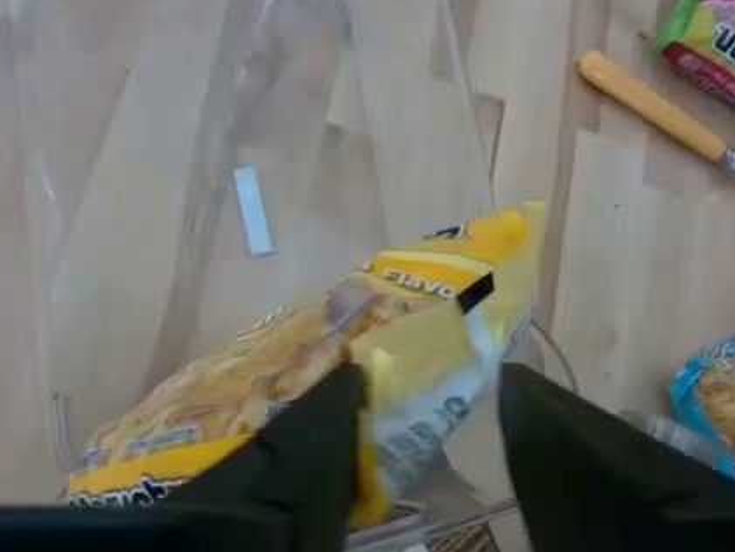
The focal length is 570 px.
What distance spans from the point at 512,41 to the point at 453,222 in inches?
4.43

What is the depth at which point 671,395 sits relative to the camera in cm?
27.6

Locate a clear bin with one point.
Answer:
[170, 196]

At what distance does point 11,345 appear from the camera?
218 mm

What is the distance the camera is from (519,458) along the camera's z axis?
0.304 feet

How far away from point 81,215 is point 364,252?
0.392 feet

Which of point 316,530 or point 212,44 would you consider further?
point 212,44

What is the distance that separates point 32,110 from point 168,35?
67 mm

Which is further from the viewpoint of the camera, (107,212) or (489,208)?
(489,208)

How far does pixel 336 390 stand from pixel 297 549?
34mm

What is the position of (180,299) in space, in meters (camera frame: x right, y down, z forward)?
(-0.077, 0.010, 0.237)

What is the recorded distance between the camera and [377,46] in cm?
28.4

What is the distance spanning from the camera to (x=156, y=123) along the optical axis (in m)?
0.249

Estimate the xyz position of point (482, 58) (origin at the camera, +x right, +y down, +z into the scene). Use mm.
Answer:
(61, -115, 298)

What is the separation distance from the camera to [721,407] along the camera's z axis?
0.258m

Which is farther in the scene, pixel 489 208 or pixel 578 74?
pixel 578 74

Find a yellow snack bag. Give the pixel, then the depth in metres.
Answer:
(276, 362), 0.129 metres

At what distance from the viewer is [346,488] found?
0.284 ft

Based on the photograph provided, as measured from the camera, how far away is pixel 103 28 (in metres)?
0.252
